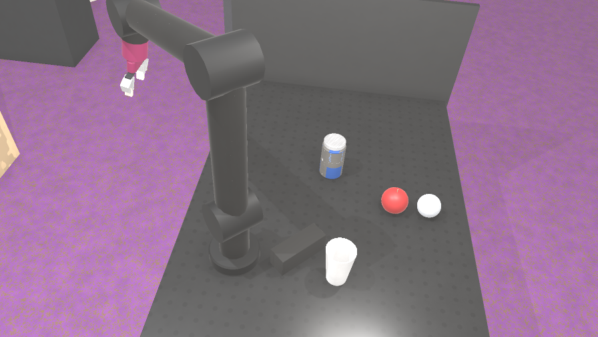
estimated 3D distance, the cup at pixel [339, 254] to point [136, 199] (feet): 5
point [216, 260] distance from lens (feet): 4
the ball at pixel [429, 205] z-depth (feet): 4
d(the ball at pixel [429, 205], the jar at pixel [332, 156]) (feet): 1
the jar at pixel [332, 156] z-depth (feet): 5
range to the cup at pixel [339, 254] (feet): 4
